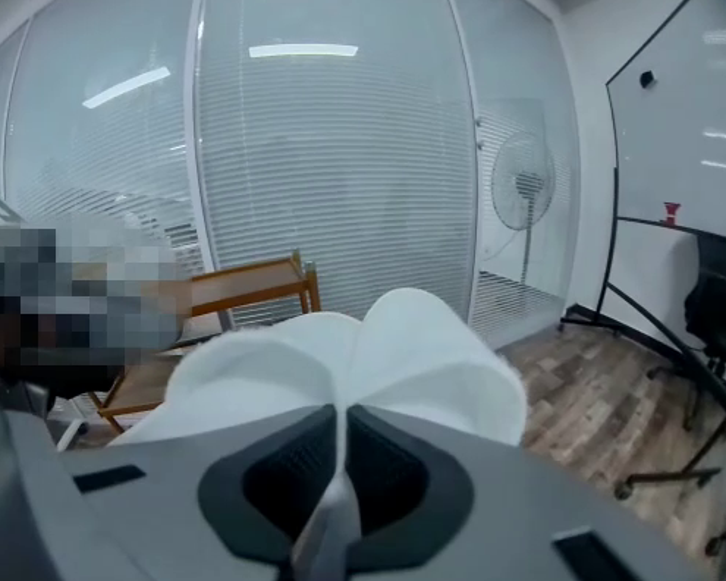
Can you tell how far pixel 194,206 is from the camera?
Depth: 579 mm.
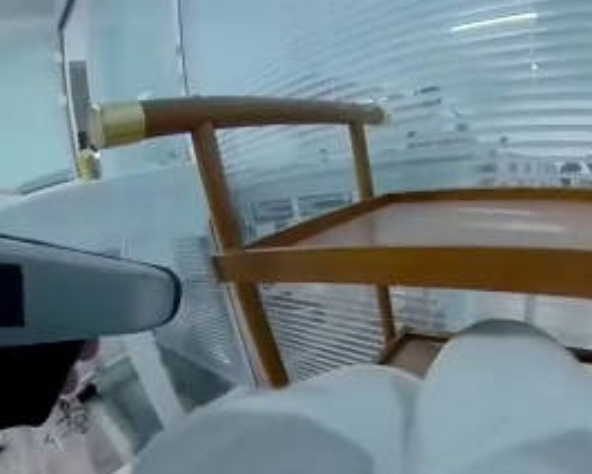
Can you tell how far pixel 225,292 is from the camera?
Depth: 1139 mm.
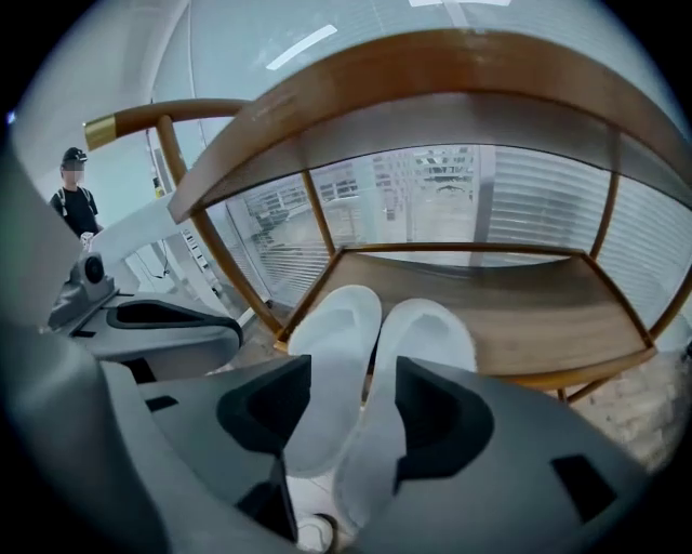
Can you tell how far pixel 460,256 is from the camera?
Depth: 391 mm.
